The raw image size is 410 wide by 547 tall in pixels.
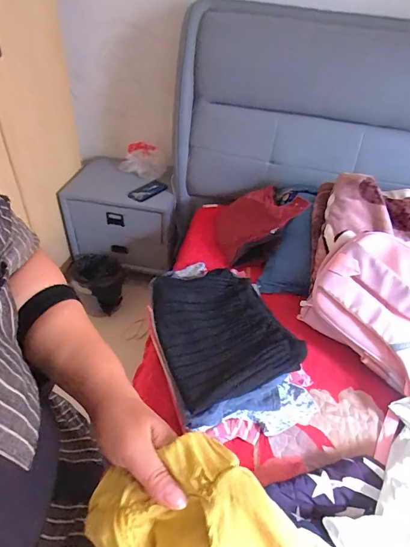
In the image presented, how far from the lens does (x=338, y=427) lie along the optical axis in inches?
32.11

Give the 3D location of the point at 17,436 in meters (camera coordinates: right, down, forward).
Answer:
(-0.107, 0.093, 0.206)

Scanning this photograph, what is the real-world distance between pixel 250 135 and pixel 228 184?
0.721ft

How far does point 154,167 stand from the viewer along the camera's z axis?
1.47m

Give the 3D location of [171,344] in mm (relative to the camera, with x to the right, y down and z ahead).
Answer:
(-83, 173, 885)

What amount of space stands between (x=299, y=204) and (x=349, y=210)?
150 millimetres

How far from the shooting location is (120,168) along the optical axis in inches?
60.61

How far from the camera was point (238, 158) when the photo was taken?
1.31 meters

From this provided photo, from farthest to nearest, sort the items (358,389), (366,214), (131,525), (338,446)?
(366,214) > (358,389) > (338,446) > (131,525)

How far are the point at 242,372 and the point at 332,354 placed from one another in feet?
0.91

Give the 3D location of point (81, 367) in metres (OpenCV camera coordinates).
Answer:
(-0.105, 0.080, 0.306)

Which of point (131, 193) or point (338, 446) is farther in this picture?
point (131, 193)

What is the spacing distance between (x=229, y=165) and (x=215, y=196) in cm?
14.6

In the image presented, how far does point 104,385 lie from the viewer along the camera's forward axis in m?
0.30

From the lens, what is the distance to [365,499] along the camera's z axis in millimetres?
646

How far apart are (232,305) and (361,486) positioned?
19.47 inches

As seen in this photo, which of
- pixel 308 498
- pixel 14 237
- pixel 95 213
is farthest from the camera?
pixel 95 213

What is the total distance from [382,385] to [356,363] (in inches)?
2.88

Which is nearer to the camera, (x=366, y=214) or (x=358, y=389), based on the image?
(x=358, y=389)

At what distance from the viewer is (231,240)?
1279 mm

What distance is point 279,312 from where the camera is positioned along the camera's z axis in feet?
3.50

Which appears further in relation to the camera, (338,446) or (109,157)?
(109,157)

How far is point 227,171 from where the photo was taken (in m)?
1.36
